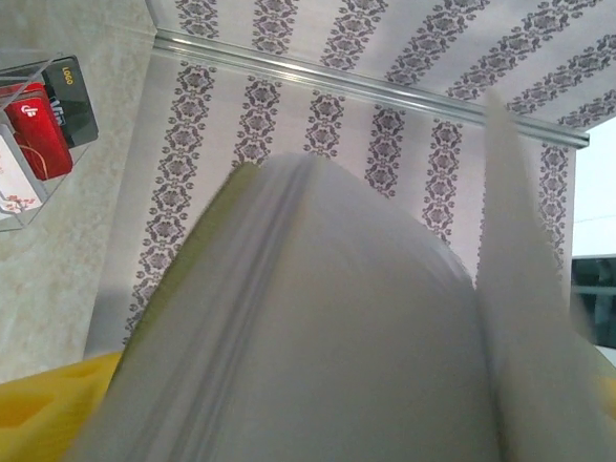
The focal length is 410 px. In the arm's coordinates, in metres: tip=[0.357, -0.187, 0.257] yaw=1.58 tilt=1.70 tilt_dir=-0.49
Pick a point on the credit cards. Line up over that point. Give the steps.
Credit cards: pixel (32, 125)
Where the gripper would land: (322, 374)
Error right in the image: about -0.157 m
Error up in the image: about -0.200 m, after correcting for the viewing angle (in raw pixels, the point is above the landing spot)
Image right, in the arm's axes = (cos(yaw), sin(yaw)) = (cos(1.58), sin(1.58)) = (-0.009, 1.000)
Image up, in the arm's axes = (-sin(yaw), cos(yaw)) = (-1.000, -0.009)
Move = error right * image right + error up * image up = -0.157 * (-0.009, 1.000) + (-0.200) * (-1.000, -0.009) = (0.201, -0.155) m
Goal = tip + move = (0.357, -0.187) + (0.201, -0.155) = (0.558, -0.342) m
Length of the move = sqrt(0.201^2 + (-0.155)^2) = 0.254 m
Lined up already (within 0.02 m)? 0.254 >= 0.02, so no
